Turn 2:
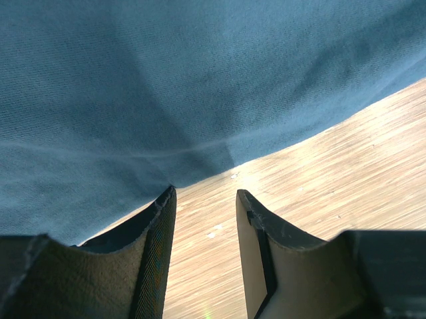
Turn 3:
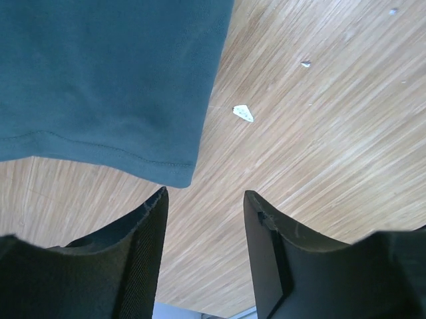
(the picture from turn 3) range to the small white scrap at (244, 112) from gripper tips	6 cm
